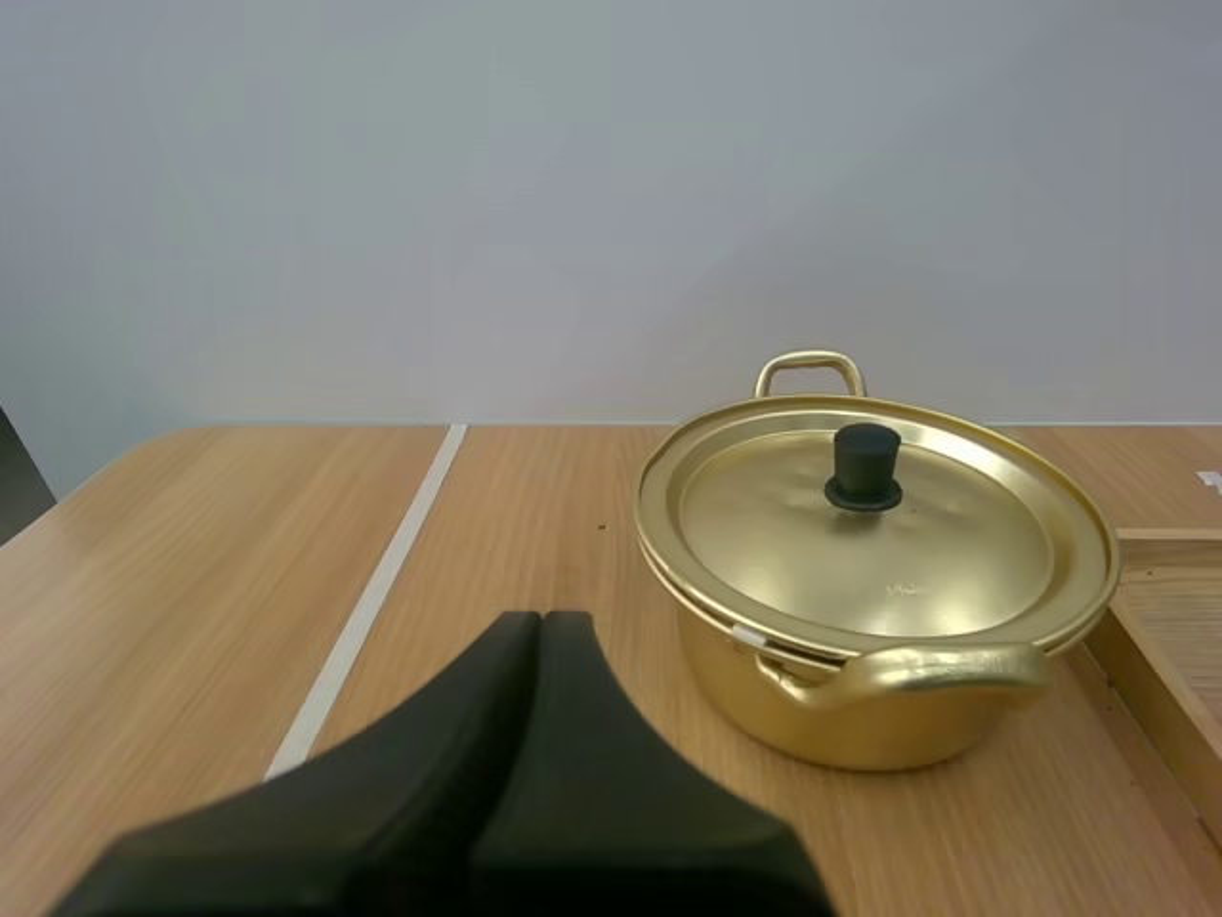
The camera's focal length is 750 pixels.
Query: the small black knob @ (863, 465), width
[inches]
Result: Maybe 0.8 in.
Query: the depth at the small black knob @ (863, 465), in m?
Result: It's about 0.260 m away.
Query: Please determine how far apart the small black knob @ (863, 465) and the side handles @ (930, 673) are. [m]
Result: Straight line: 0.081 m.
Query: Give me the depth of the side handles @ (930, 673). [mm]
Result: It's 202 mm away.
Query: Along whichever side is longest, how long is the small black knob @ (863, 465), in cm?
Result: Around 3.2 cm long.
